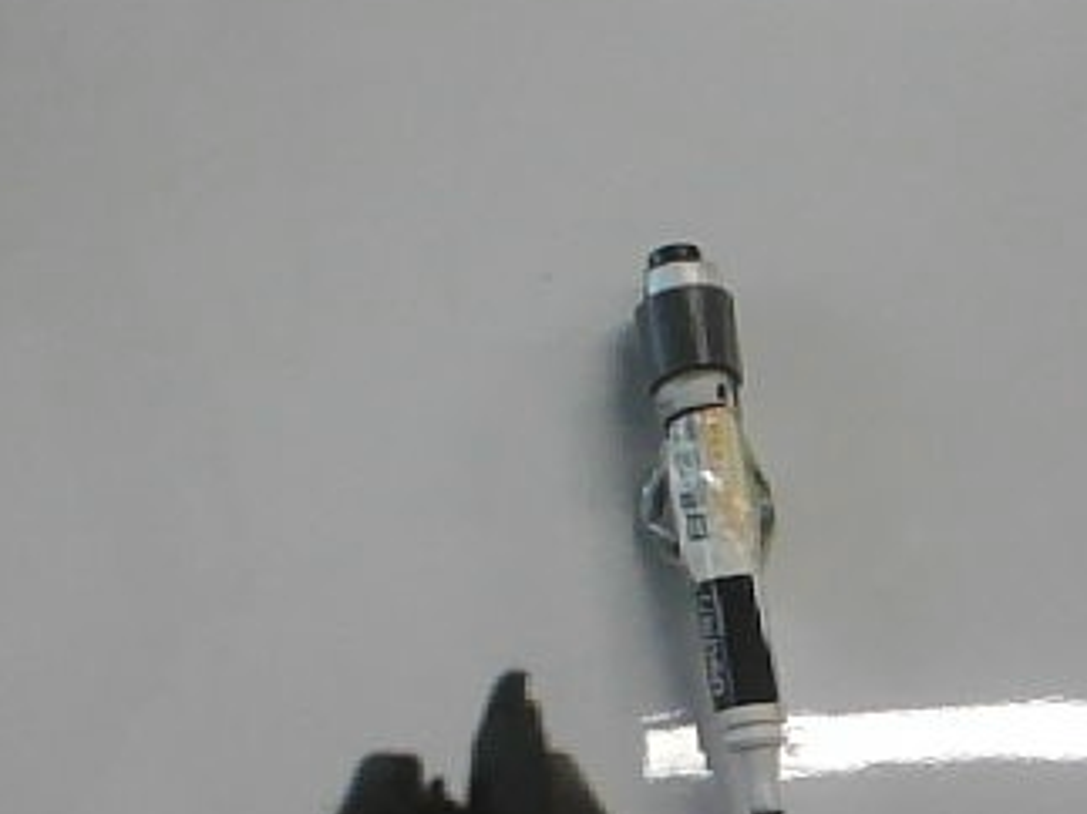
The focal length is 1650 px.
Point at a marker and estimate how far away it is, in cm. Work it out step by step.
Location: (708, 492)
Opposite edges: (693, 246), (717, 733)
Apparent size = sqrt((717 - 693)^2 + (733 - 246)^2) = 488 px
True size: about 11.0 cm
Depth = focal length * true size / apparent size = 1650 * 11.0 / 488 = 37.2 cm
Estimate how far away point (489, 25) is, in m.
0.416
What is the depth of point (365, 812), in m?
0.111
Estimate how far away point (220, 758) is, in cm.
37.6
